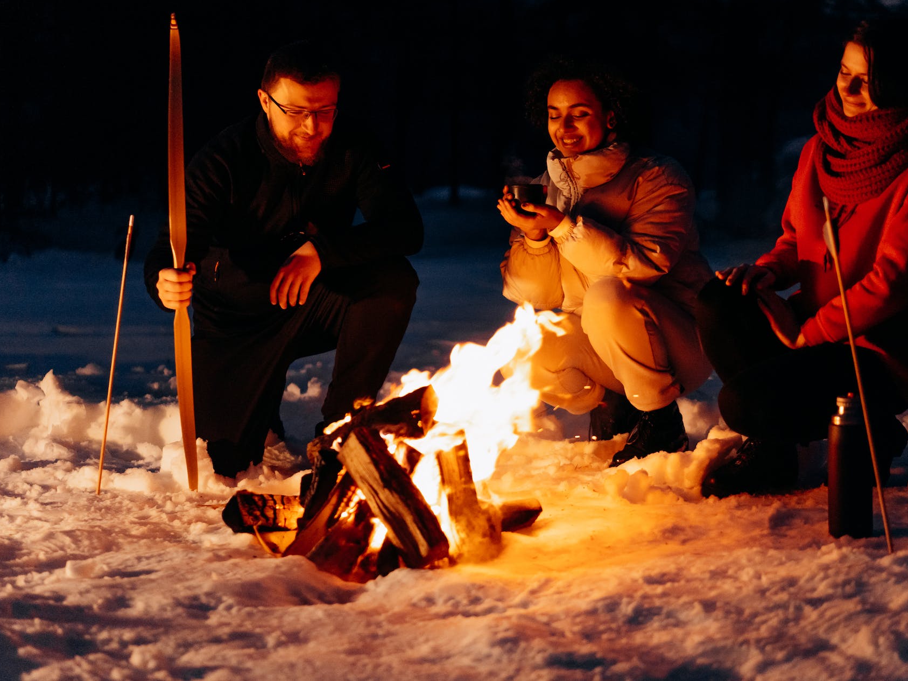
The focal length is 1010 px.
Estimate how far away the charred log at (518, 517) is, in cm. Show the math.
Edge pixels: (499, 509), (542, 509)
Real span ≈ 14.4 cm
Span in pixels = 542 - 499 = 43 px
Distance = focal length · real span / span in pixels = 1010 · 14.4 / 43 = 338.2 cm
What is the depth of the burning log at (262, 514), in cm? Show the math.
Edge pixels: (222, 512), (302, 509)
Real span ≈ 26.3 cm
Span in pixels = √((302 - 222)² + (512 - 509)²) = 80 px
Distance = focal length · real span / span in pixels = 1010 · 26.3 / 80 = 332.0 cm
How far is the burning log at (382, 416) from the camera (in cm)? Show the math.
Edge pixels: (329, 439), (436, 402)
Real span ≈ 37.8 cm
Span in pixels = √((436 - 329)² + (439 - 402)²) = 113 px
Distance = focal length · real span / span in pixels = 1010 · 37.8 / 113 = 337.9 cm
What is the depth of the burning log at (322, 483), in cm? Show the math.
Edge pixels: (337, 454), (297, 523)
Real span ≈ 26.1 cm
Span in pixels = √((337 - 297)² + (523 - 454)²) = 80 px
Distance = focal length · real span / span in pixels = 1010 · 26.1 / 80 = 329.5 cm
